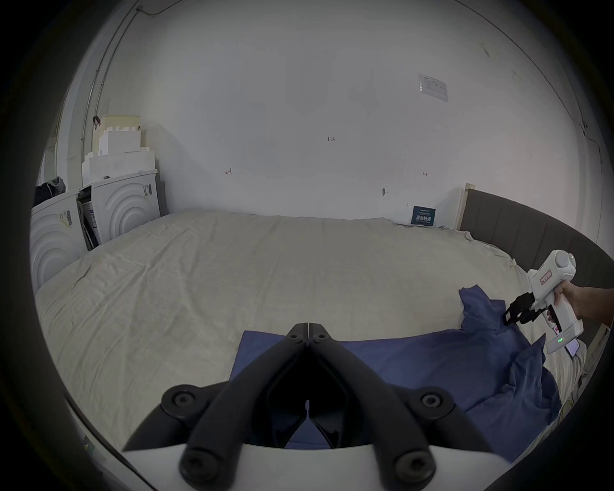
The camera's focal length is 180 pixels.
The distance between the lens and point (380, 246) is 64cm.
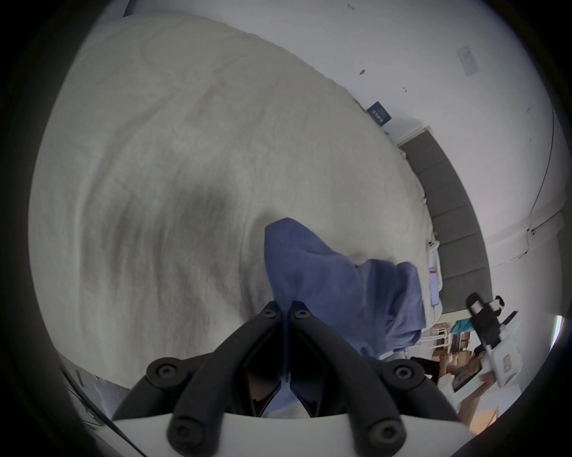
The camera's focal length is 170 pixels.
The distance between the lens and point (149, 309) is 8cm.
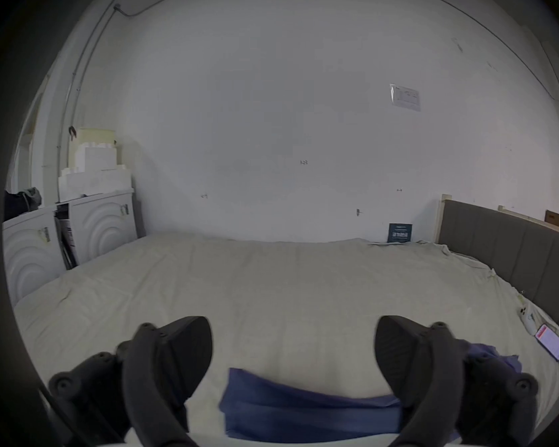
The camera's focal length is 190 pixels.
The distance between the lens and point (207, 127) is 109cm.
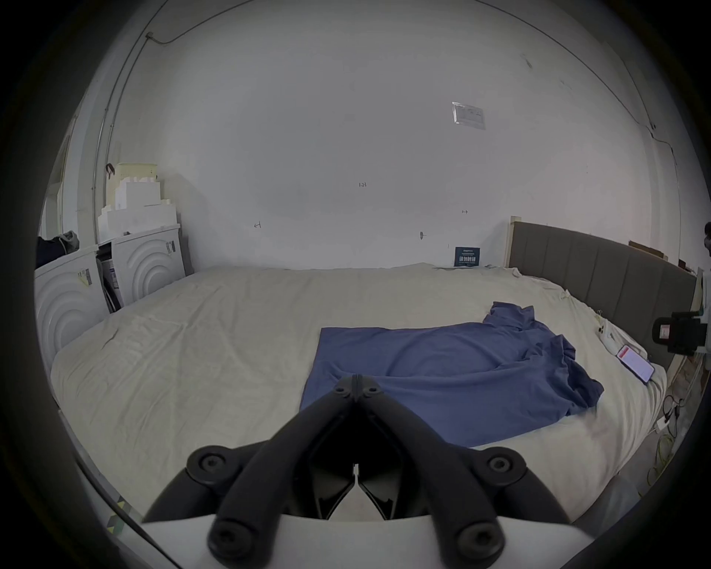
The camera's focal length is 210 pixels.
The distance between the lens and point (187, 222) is 115cm.
